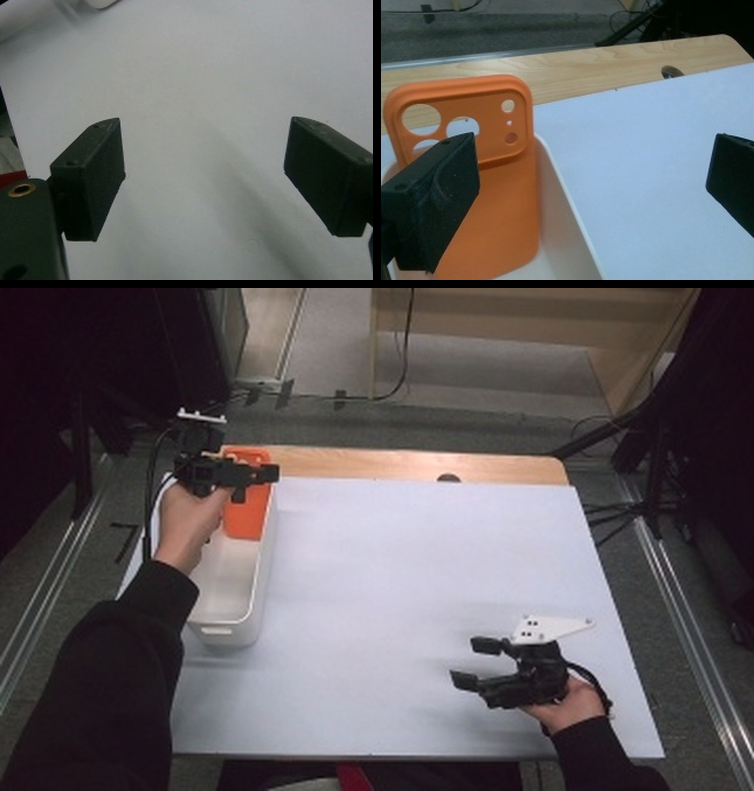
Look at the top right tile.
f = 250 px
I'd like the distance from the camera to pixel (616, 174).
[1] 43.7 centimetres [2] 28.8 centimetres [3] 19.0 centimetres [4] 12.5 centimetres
[2]
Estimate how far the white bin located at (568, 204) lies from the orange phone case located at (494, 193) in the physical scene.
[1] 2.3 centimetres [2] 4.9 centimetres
[2]
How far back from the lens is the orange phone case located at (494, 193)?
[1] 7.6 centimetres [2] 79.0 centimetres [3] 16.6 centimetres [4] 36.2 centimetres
[3]
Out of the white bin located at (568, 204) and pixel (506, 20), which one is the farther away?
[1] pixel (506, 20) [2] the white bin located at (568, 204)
[1]
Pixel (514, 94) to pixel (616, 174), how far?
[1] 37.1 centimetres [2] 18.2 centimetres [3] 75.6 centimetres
[2]
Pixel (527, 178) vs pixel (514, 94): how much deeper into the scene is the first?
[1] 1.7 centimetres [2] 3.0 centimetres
[2]
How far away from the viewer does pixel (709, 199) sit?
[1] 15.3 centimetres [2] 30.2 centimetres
[2]
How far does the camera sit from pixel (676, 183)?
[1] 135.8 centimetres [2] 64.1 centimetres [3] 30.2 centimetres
[3]
